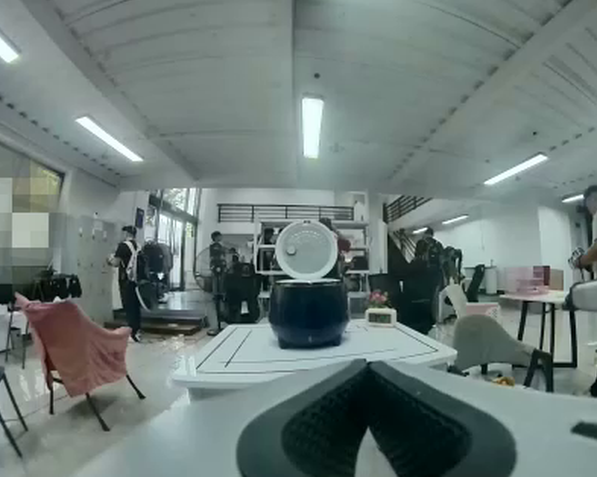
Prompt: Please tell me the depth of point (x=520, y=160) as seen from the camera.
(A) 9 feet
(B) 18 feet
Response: (A) 9 feet

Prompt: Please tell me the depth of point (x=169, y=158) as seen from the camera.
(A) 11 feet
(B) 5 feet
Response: (A) 11 feet

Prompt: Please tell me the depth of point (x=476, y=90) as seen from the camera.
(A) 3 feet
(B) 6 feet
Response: (B) 6 feet

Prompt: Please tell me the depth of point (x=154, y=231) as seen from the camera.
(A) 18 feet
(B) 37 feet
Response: (A) 18 feet

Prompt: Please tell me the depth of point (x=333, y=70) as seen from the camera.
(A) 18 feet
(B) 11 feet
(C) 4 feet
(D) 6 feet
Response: (D) 6 feet

